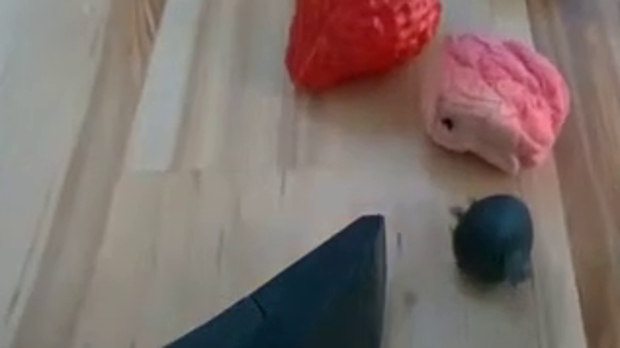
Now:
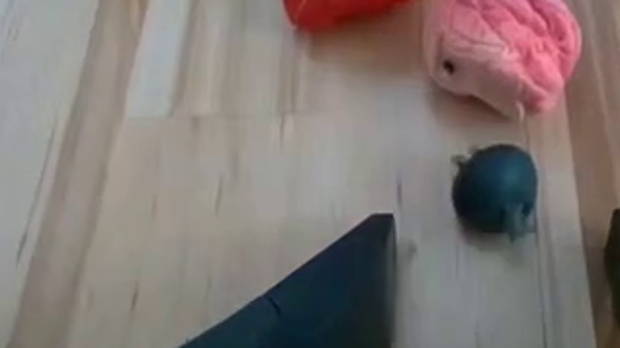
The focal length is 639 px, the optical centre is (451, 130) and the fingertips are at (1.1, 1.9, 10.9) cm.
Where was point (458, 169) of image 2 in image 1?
[457, 220]
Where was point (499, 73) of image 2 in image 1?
[498, 127]
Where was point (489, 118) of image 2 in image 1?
[485, 171]
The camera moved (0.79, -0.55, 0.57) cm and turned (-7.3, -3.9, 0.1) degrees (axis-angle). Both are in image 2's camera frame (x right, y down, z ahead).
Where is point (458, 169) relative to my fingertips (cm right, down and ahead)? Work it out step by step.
In image 1: (457, 220)
Lens distortion: small
With the camera's turn undone = (457, 220) rotated by (7.3, 3.9, -0.1) degrees = (500, 138)
Disparity in x = 500 - 458 = 42 px
Pixels from centre = 500 - 451 = 49 px
Depth = (focal length * move right - pixels from centre * move ahead) / disparity = (639 * 0.79 - 49 * 0.57) / 42 = (504.81 - 27.93) / 42 = 476.88 / 42 = 11.4 cm
Right of the camera = (x - centre x) * depth / focal length = (458 - 451) * 11.4 / 639 = 0.1 cm
Down from the camera = (y - centre y) * depth / focal length = (169 - 130) * 11.4 / 639 = 0.7 cm
Offset = (right, down, depth) - fingertips = (0.1, 0.7, 11.4) - (1.1, 1.9, 10.9) = (-1.0, -1.2, 0.5) cm
Would the fingertips close on that exact spot? maybe
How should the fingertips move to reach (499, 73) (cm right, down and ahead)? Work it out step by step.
In image 1: (498, 127)
Lens distortion: small
With the camera's turn undone = (498, 127) rotated by (7.3, 3.9, -0.1) degrees = (543, 45)
Disparity in x = 543 - 499 = 44 px
Pixels from centre = 543 - 451 = 92 px
Depth = (focal length * move right - pixels from centre * move ahead) / disparity = (639 * 0.79 - 92 * 0.57) / 44 = (504.81 - 52.44) / 44 = 452.37 / 44 = 10.3 cm
Right of the camera = (x - centre x) * depth / focal length = (499 - 451) * 10.3 / 639 = 0.8 cm
Down from the camera = (y - centre y) * depth / focal length = (73 - 130) * 10.3 / 639 = -0.9 cm
Offset = (right, down, depth) - fingertips = (0.8, -0.9, 10.3) - (1.1, 1.9, 10.9) = (-0.3, -2.8, -0.6) cm
Would the fingertips close on that exact spot? no
